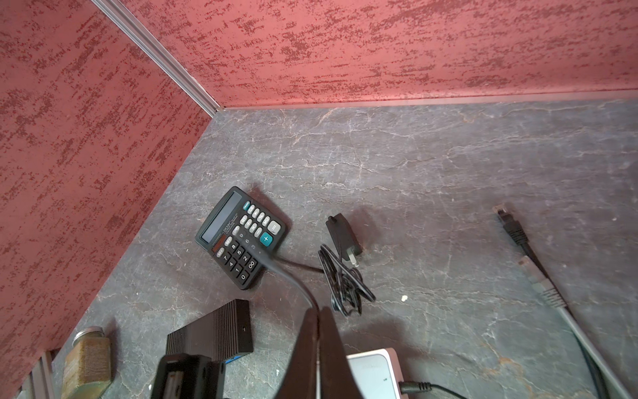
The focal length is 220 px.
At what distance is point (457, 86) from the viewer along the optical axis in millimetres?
352

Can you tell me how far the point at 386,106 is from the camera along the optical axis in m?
0.41

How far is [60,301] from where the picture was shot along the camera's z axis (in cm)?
54.7

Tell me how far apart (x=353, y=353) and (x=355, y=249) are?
0.357ft

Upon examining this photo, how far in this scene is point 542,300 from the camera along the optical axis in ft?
0.69

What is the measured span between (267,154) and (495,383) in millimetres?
467

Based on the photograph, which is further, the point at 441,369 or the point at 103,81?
the point at 103,81

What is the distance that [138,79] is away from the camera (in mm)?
597

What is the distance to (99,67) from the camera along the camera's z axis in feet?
1.75

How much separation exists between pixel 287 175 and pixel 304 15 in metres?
0.25

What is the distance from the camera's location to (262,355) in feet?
1.00

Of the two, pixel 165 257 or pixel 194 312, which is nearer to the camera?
pixel 194 312

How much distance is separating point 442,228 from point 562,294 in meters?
0.11

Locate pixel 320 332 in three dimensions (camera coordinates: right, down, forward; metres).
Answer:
(0.002, 0.045, 0.077)

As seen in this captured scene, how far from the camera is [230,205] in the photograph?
42.0cm

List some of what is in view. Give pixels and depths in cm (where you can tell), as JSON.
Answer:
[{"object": "jar", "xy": [87, 359], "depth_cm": 39.4}, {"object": "thin black cable", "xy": [293, 280]}, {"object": "black ribbed box", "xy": [213, 331], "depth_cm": 32.5}]

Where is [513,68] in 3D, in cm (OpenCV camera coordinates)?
(26.5, -15.6, 29.8)
